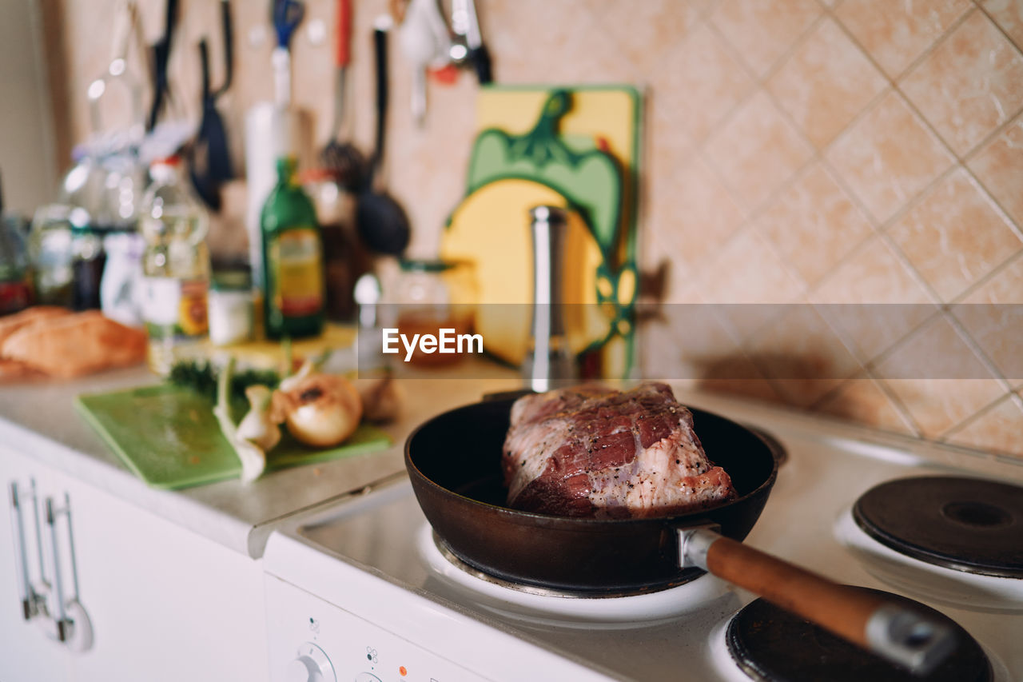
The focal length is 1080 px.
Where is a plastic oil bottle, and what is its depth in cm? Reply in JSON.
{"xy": [174, 267], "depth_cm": 138.6}
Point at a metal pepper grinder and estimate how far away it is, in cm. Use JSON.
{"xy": [548, 305], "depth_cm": 120.2}
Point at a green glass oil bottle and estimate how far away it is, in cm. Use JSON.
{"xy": [291, 260], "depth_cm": 141.9}
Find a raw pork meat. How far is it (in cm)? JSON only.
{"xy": [607, 455], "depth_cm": 80.8}
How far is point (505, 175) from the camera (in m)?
1.349
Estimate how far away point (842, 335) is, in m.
1.121
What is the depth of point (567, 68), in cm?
130.3
